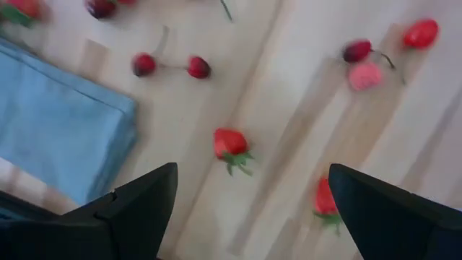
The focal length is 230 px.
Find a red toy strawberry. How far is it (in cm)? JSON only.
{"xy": [229, 141], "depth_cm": 21.7}
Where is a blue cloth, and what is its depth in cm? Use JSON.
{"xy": [68, 133], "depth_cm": 24.3}
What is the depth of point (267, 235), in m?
0.261
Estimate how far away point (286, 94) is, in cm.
23.1
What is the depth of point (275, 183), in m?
0.249
